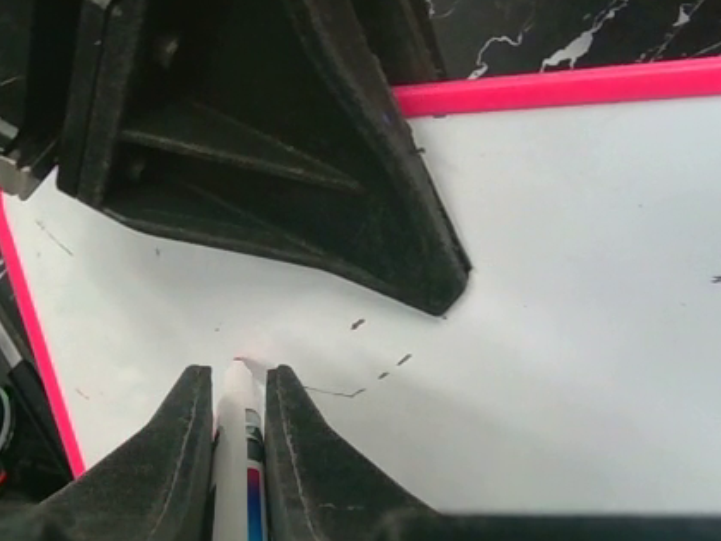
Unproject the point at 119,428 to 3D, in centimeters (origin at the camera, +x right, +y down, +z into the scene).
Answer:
(-7.4, 4.9, 21.9)

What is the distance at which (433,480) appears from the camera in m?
0.188

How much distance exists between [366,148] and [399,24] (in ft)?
0.104

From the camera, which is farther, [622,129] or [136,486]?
[622,129]

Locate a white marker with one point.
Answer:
(234, 435)

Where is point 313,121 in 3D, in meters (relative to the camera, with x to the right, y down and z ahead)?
(-0.009, -0.027, 0.138)

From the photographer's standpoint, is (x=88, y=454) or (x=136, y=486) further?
(x=88, y=454)

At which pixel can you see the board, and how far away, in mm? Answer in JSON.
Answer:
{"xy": [636, 383], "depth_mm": 161}

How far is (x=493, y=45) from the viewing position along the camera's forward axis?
1.479 feet

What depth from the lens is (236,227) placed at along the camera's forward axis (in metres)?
0.157

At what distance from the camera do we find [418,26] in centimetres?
15.7

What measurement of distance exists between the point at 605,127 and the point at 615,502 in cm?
8.3

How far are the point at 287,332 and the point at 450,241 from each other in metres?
0.053

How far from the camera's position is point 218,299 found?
19.2cm

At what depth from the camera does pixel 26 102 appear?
0.126m

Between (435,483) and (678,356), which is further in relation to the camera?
(435,483)

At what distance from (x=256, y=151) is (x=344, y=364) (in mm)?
66

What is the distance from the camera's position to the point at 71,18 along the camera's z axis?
123mm

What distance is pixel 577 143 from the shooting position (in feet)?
0.488
